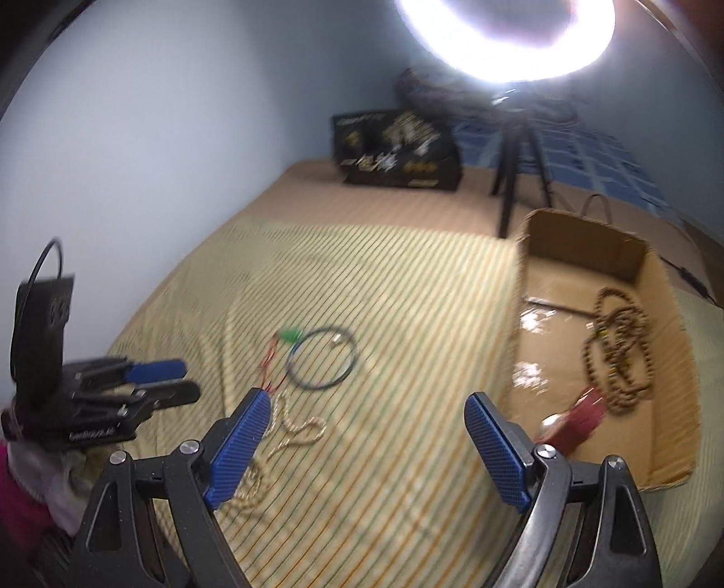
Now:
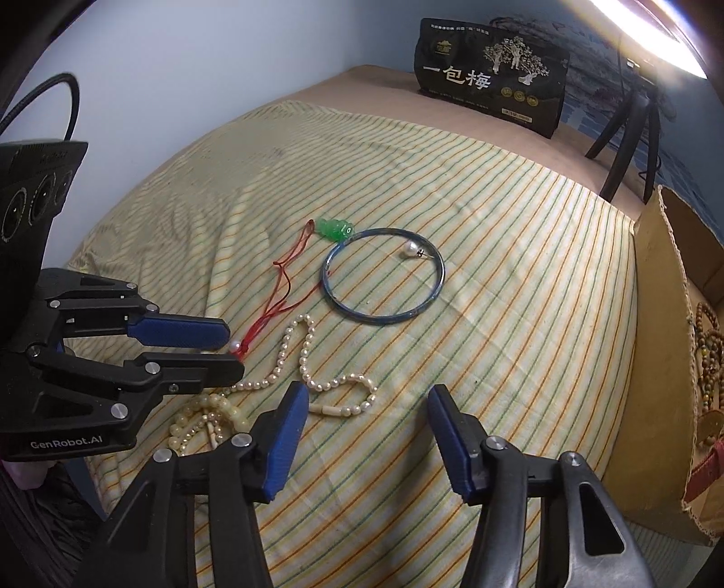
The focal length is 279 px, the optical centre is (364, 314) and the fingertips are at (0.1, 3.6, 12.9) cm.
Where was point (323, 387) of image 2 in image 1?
[297, 430]
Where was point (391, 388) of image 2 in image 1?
[332, 423]
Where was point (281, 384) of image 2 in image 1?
[275, 434]
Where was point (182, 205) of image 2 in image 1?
[187, 326]
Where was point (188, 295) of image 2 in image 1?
[210, 391]
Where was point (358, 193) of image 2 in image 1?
[303, 303]
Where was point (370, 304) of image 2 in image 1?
[317, 378]
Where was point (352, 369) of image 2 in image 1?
[311, 417]
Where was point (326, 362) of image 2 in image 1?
[297, 416]
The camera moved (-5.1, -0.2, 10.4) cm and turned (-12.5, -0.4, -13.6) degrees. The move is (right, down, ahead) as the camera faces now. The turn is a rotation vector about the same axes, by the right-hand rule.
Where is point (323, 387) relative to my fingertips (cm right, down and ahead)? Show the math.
Match in image 1: (297, 430)
Lens distortion: too large to triangulate
Depth ~ 12.9 cm
Right of the camera = (x - centre x) * depth / focal length = (323 - 364) * 12.9 / 279 = -1.9 cm
Down from the camera = (y - centre y) * depth / focal length = (387 - 314) * 12.9 / 279 = 3.4 cm
From the fingertips = (right, down, depth) - fingertips = (-1.9, 3.4, 12.9) - (0.1, 3.6, 12.9) = (-2.0, -0.2, 0.0) cm
Between the fingers? maybe
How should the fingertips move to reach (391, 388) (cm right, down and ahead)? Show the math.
Match in image 1: (332, 423)
Lens distortion: small
Corrected for the turn = (332, 423) rotated by (12.5, 0.4, 13.6) degrees = (319, 348)
Shift in x = 319 - 391 = -72 px
Pixels from centre = 319 - 364 = -45 px
Depth = (focal length * move right - pixels from centre * move ahead) / shift = (279 * (-5.1) - (-45) * 10.4) / (-72) = (-1422.9 - (-468)) / (-72) = -954.9 / (-72) = 13.3 cm
Right of the camera = (x - centre x) * depth / focal length = (391 - 364) * 13.3 / 279 = 1.3 cm
Down from the camera = (y - centre y) * depth / focal length = (388 - 314) * 13.3 / 279 = 3.5 cm
From the fingertips = (right, down, depth) - fingertips = (1.3, 3.5, 13.3) - (0.1, 3.6, 12.9) = (1.2, -0.1, 0.4) cm
Between the fingers? yes
